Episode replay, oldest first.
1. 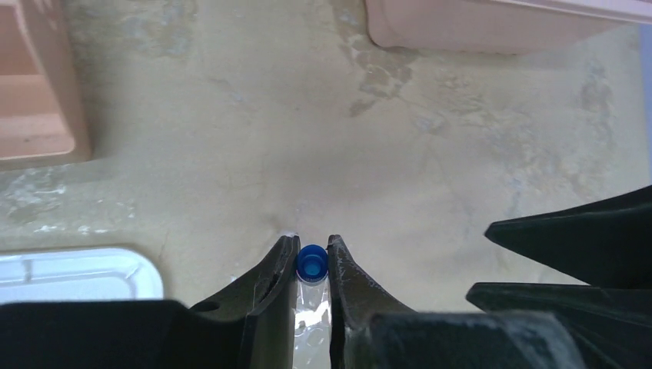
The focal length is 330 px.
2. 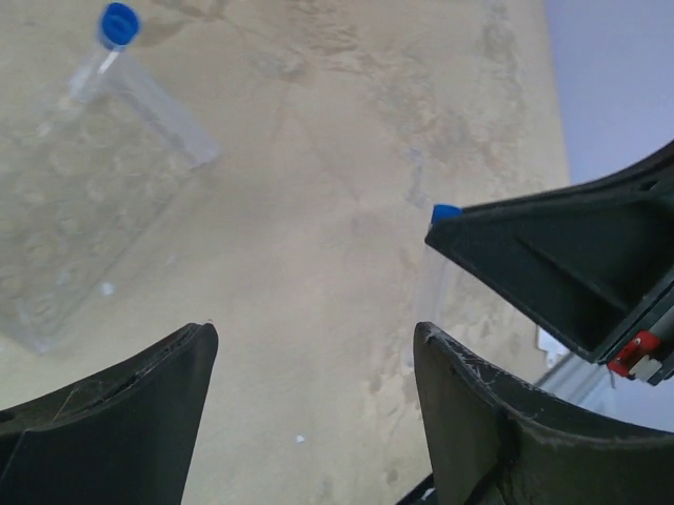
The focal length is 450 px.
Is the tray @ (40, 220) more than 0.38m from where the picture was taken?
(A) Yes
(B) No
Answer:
B
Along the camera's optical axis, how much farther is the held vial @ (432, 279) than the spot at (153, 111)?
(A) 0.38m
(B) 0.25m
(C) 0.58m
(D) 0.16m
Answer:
D
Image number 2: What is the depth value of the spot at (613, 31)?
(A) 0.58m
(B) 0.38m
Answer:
A
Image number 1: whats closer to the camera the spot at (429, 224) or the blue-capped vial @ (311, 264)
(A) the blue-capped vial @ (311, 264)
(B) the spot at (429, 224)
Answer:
A
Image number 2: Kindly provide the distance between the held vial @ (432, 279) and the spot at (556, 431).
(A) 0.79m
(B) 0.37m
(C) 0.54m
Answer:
B
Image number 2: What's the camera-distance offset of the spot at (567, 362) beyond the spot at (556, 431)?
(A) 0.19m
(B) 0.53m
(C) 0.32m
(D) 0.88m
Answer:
B
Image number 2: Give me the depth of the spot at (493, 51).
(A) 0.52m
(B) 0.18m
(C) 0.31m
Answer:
A
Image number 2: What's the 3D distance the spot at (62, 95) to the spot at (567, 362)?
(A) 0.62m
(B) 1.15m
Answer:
A
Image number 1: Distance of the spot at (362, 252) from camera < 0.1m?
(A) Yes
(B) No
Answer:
B
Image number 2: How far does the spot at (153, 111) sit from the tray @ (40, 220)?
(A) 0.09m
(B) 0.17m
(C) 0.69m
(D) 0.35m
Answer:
A
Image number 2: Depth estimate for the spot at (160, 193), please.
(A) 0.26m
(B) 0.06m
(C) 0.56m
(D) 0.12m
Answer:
A
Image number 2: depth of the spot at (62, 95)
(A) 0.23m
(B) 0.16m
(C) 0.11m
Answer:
A
